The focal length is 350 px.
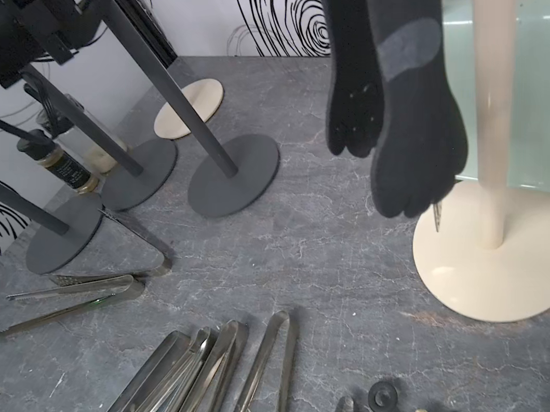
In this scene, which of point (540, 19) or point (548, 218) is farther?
point (548, 218)

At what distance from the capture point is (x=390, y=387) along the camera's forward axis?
249 mm

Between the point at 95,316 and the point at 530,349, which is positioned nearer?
the point at 530,349

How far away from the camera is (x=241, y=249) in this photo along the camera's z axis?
42.8 cm

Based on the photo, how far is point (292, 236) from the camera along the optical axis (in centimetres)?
40.0

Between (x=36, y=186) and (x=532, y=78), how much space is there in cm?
83.2

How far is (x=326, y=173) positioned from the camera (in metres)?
0.430

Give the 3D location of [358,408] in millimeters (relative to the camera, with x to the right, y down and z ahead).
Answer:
(67, 152, 263)

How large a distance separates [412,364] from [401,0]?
25.2 cm

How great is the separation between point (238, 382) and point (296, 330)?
7.0cm

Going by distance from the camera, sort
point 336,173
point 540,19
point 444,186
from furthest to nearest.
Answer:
point 336,173 → point 540,19 → point 444,186

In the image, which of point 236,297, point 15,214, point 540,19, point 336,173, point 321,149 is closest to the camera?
point 540,19

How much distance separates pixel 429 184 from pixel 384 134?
2.9cm

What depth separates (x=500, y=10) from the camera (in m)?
0.140

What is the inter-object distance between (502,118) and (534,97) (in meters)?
0.069

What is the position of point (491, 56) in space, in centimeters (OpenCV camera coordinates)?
(10.4, -6.8, 15.5)

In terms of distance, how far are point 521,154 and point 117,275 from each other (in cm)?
47.9

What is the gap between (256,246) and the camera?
418mm

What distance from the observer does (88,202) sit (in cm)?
64.8

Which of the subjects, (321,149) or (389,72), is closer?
(389,72)

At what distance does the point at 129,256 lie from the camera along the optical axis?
0.521 meters

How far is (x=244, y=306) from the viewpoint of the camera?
0.379m

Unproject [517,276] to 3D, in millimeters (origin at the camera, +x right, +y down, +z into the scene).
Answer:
(200, 54, 251)
